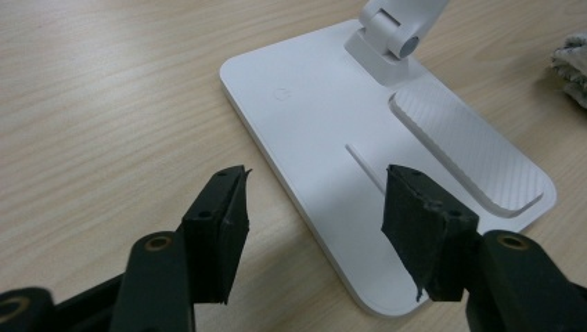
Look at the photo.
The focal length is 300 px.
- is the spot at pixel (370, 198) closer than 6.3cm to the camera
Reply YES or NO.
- NO
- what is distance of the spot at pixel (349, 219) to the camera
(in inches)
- Roughly 5.5in.
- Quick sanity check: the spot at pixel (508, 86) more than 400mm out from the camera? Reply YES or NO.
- NO
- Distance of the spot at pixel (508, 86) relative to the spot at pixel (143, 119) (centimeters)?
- The distance is about 25.6cm.
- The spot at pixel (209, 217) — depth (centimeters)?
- Depth: 7.0cm.
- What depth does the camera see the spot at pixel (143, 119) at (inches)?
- 6.9in from the camera.
